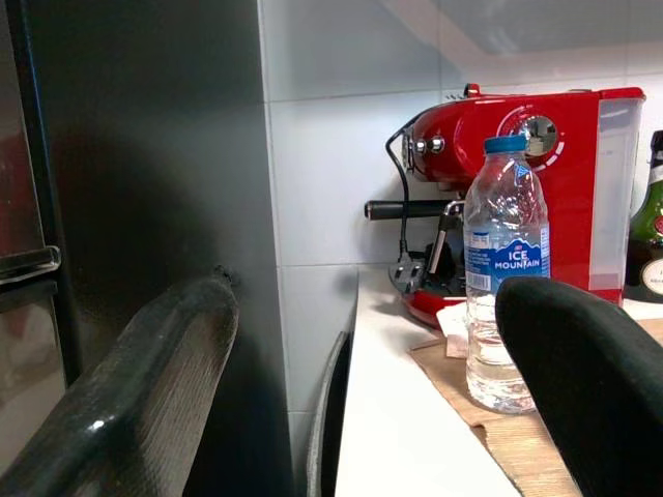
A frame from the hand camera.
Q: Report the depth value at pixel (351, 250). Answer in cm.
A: 73.0
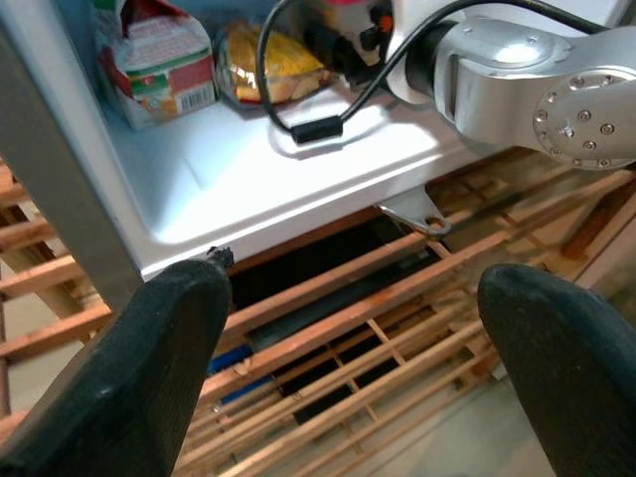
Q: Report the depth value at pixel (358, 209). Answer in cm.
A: 27.7
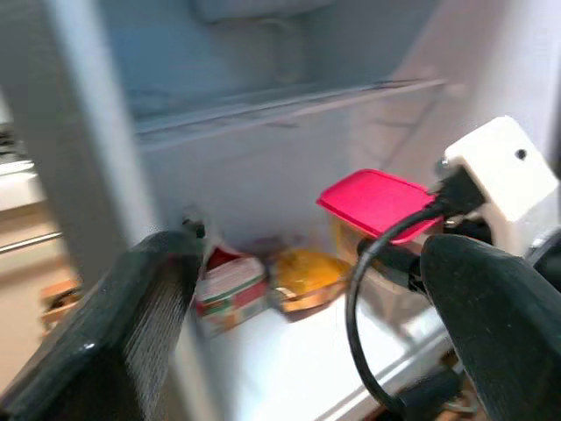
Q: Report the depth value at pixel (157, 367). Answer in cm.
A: 7.3
